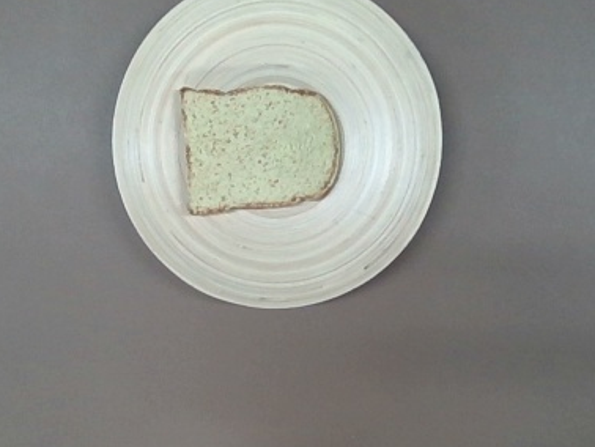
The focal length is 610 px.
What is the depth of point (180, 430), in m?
0.656
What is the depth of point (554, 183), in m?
0.589
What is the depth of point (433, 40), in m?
0.573
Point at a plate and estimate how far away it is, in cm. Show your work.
Location: (257, 29)
Edge pixels: (114, 140), (441, 140)
Size in the image = 441 - 114 = 327 px
Physical size ≈ 30.3 cm
Distance = focal length · physical size / size in the image = 610 · 30.3 / 327 = 56.5 cm
